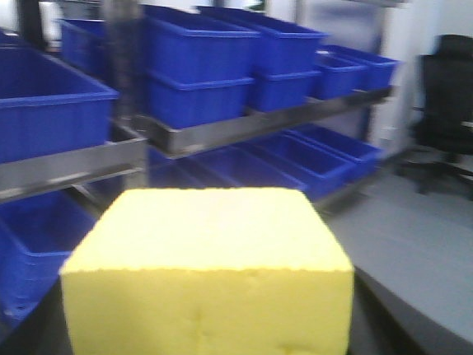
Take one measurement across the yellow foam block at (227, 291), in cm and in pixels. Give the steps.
Physical size: about 5.8 cm
Opposite edges: (62, 291), (353, 291)
Apparent size = 353 - 62 = 291 px
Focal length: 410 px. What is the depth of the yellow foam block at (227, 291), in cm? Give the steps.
Distance from the camera = focal length * physical size / apparent size = 410 * 5.8 / 291 = 8.2 cm
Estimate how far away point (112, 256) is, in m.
0.083
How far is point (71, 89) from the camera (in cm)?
131.0
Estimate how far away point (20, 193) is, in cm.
92.6
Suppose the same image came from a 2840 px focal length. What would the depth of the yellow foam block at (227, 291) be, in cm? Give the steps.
Distance from the camera = focal length * physical size / apparent size = 2840 * 5.8 / 291 = 56.6 cm
